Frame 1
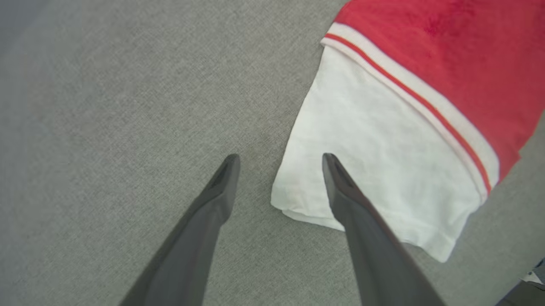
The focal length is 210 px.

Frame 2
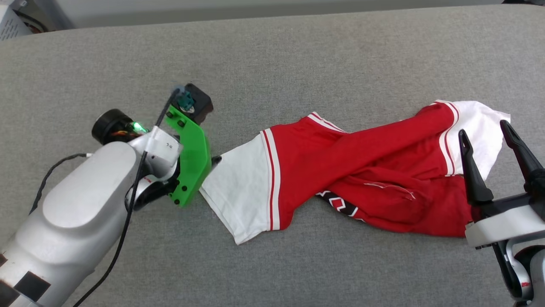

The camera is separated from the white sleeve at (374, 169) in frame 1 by 0.142 meters.
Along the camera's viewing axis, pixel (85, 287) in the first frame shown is 0.155 meters out.
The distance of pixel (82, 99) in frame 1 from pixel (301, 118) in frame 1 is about 0.171 meters.
